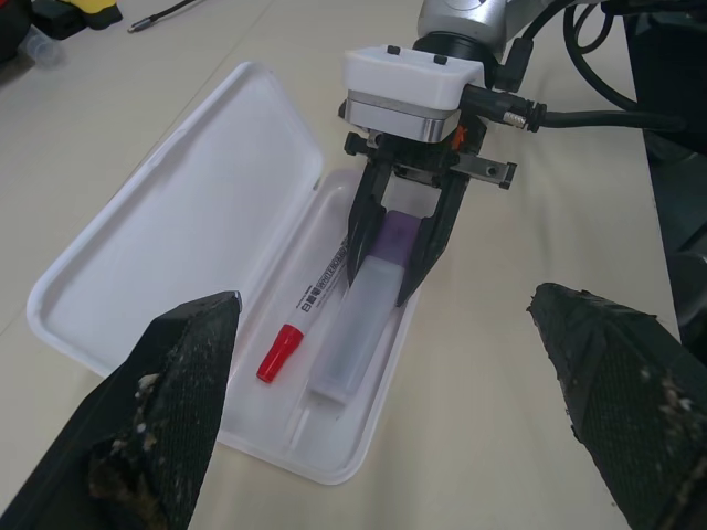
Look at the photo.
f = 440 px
Relative to the camera, point (x=474, y=467) sits at a depth of twenty-one centimetres.
The segment joining point (x=208, y=390) and point (x=474, y=467) has a length of seventeen centimetres.
The camera is separated from point (x=117, y=306) by nineteen centimetres.
The picture puts point (x=310, y=361) at a depth of twenty-four centimetres.
Seen from the camera, point (x=208, y=390) lies at a depth of eight centimetres.
The vector from point (x=404, y=412) to point (x=117, y=306) has a length of fifteen centimetres.
